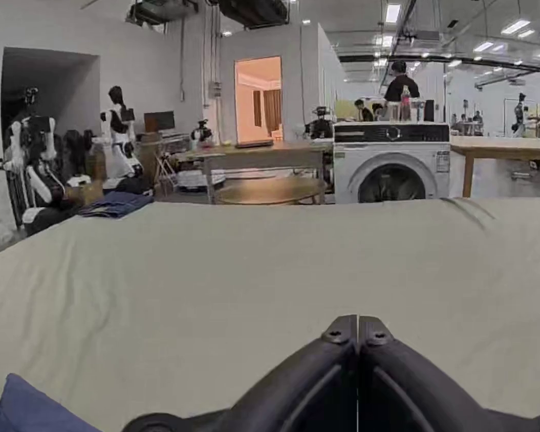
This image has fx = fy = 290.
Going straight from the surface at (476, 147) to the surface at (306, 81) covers 212.1 in.
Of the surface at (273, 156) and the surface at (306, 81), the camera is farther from the surface at (306, 81).
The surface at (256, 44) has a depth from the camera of 232.0 in.
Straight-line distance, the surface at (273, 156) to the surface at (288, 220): 31.2 in.
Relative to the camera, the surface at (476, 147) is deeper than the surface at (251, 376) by 30.7 in.
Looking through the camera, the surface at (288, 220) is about 34.9 in away.
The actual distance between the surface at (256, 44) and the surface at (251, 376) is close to 270.1 in.
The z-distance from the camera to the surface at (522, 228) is 21.9 in.
